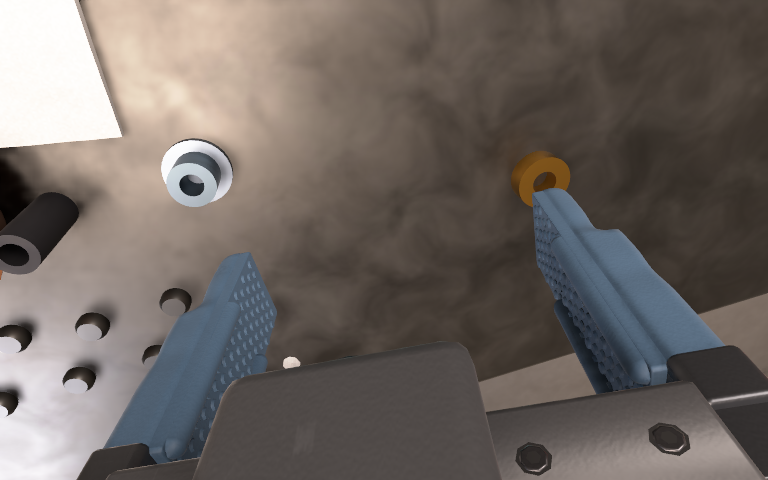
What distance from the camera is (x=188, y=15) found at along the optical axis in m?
0.285

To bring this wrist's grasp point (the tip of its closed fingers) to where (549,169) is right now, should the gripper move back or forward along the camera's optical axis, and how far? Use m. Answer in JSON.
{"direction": "forward", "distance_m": 0.209}

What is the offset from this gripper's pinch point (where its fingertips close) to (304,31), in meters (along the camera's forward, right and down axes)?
(0.142, -0.056, -0.143)

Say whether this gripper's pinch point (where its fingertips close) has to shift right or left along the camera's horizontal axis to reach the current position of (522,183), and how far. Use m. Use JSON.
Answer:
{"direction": "right", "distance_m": 0.108}

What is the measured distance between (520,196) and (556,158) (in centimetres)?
4.0

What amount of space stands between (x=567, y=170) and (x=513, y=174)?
0.042m

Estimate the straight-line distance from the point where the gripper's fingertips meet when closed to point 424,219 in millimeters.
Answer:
233

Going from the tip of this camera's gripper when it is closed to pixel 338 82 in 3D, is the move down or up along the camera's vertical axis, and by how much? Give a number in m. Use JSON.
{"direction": "up", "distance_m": 0.116}

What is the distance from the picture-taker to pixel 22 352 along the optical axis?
1.252ft

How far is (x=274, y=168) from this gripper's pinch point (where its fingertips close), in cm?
21.2

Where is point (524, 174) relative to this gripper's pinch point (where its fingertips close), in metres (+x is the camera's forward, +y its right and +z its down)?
(0.207, 0.108, -0.058)

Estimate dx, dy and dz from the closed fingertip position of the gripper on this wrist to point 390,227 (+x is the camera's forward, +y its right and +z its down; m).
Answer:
(0.228, 0.002, -0.016)

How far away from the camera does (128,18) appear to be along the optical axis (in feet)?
0.918

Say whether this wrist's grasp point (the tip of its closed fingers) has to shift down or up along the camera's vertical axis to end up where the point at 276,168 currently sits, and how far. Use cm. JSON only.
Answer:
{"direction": "up", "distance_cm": 5.9}

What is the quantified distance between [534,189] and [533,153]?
0.031 meters

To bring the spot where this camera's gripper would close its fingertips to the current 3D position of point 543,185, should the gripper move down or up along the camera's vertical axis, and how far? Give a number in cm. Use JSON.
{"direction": "up", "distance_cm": 5.2}

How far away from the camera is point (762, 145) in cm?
41.3

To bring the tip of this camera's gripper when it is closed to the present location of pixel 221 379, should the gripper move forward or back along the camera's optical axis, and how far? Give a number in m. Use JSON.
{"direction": "back", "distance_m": 0.038}

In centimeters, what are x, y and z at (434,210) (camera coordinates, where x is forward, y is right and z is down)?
(38.5, 4.3, -2.5)

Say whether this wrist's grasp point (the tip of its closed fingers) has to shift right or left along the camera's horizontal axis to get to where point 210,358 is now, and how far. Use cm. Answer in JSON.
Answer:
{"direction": "left", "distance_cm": 4.7}
